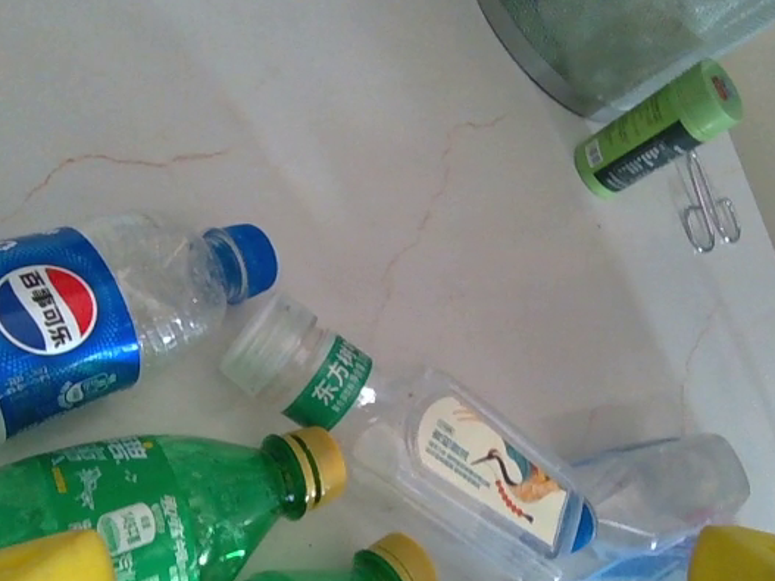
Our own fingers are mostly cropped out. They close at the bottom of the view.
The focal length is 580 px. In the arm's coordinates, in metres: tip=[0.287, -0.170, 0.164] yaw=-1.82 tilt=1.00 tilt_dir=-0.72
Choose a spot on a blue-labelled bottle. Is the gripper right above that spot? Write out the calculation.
Blue-labelled bottle: pixel (40, 322)
Going straight down, the gripper lands at: (208, 572)
Gap right in the picture ≈ -0.057 m
Gap up in the picture ≈ 0.064 m
Picture right, in the arm's axes = (cos(yaw), sin(yaw)) = (cos(-1.82), sin(-1.82)) = (-0.247, -0.969)
Picture up, in the arm's axes = (-sin(yaw), cos(yaw)) = (0.969, -0.247)
Move = gap right × picture right + gap up × picture up = -0.057 × (-0.247, -0.969) + 0.064 × (0.969, -0.247) = (0.076, 0.039) m
Goal = tip + move = (0.287, -0.170) + (0.076, 0.039) = (0.363, -0.131) m
Length of the move = √(0.076² + 0.039²) = 0.085 m
Lined up (within 0.02 m)? 0.085 ≥ 0.02, so no
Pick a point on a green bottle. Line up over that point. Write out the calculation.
Green bottle: pixel (180, 506)
Going straight down, the gripper lands at: (208, 572)
Gap right in the picture ≈ -0.012 m
Gap up in the picture ≈ 0.016 m
Picture right, in the arm's axes = (cos(yaw), sin(yaw)) = (cos(-1.82), sin(-1.82)) = (-0.247, -0.969)
Picture up, in the arm's axes = (-sin(yaw), cos(yaw)) = (0.969, -0.247)
Move = gap right × picture right + gap up × picture up = -0.012 × (-0.247, -0.969) + 0.016 × (0.969, -0.247) = (0.018, 0.008) m
Goal = tip + move = (0.287, -0.170) + (0.018, 0.008) = (0.305, -0.162) m
Length of the move = √(0.018² + 0.008²) = 0.01970 m
Lined up to begin with (within 0.02 m)? 0.01970 < 0.02, so yes
